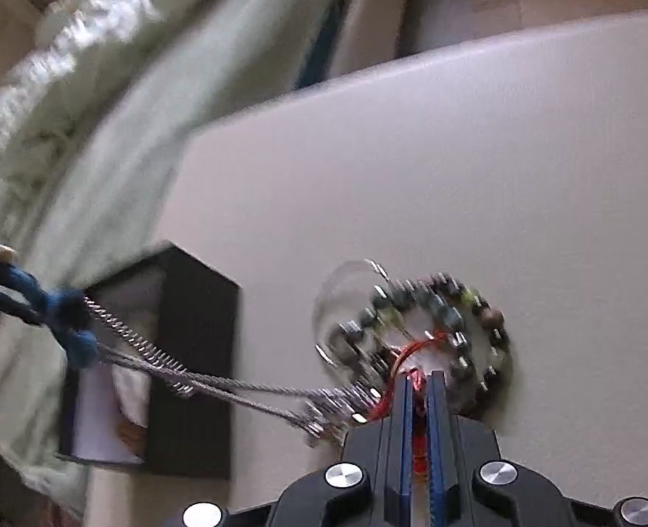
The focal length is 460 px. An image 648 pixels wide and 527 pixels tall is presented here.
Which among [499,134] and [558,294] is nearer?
[558,294]

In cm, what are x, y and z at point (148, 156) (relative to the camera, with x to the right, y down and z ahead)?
(-19.1, -11.2, 45.2)

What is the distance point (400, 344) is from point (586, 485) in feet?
0.323

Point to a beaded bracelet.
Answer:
(451,335)

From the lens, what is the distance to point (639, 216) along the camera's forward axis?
6.12 inches

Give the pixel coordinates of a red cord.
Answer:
(406,361)

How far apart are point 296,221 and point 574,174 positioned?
0.523 ft

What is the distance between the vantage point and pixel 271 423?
8.68 inches

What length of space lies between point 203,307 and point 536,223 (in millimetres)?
177

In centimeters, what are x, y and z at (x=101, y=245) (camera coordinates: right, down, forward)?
(-23.1, -1.9, 42.9)

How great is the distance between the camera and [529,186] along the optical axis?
0.194 metres

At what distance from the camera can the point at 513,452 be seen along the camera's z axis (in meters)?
0.150

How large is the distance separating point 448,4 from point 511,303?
1.154 m

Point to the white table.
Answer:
[635,205]

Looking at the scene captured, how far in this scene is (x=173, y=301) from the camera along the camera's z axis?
0.227 meters

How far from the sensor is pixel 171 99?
0.507 m

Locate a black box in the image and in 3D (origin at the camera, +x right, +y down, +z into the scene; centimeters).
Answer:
(192, 361), at (-7.0, 5.0, 22.8)

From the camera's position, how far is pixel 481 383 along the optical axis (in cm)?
16.5

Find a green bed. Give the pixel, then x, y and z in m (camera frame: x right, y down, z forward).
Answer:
(155,43), at (-0.303, -0.368, 0.676)

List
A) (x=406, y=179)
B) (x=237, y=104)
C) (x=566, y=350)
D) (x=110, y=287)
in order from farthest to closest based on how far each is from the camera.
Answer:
(x=237, y=104), (x=110, y=287), (x=406, y=179), (x=566, y=350)

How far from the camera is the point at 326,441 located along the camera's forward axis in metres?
0.197

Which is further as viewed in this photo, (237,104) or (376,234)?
(237,104)
